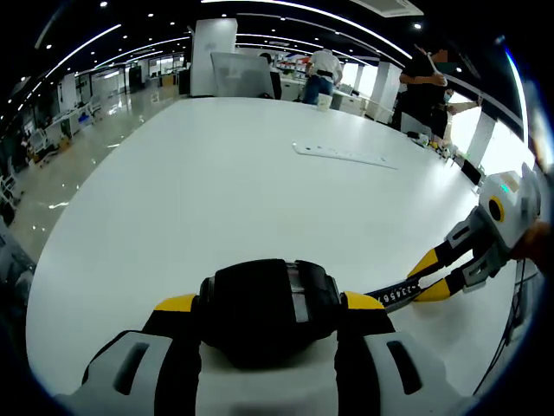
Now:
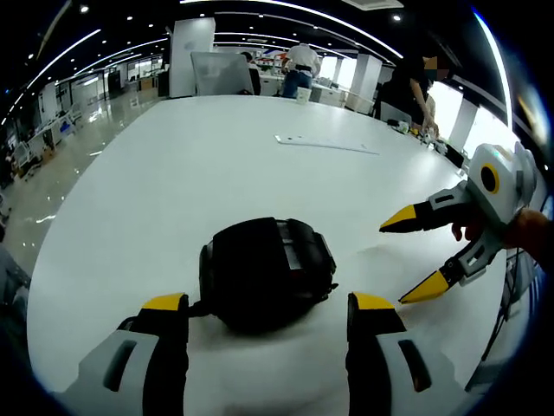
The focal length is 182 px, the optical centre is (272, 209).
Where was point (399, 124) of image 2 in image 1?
[419, 136]
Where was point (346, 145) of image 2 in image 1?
[366, 158]
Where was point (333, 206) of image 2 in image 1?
[349, 227]
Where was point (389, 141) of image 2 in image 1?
[408, 155]
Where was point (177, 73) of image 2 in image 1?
[198, 72]
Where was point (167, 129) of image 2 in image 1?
[183, 131]
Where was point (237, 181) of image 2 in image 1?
[251, 194]
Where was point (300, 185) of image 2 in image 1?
[317, 201]
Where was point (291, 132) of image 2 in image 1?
[310, 141]
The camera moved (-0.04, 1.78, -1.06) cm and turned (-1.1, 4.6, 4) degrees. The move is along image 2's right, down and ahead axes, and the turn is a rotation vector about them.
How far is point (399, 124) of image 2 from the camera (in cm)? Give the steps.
Same point in image 1: (419, 136)
Lens distortion: too large to triangulate
Depth ~ 92.2 cm
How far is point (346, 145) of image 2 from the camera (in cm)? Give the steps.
Same point in image 1: (366, 158)
Lens distortion: too large to triangulate
Depth ~ 45.2 cm
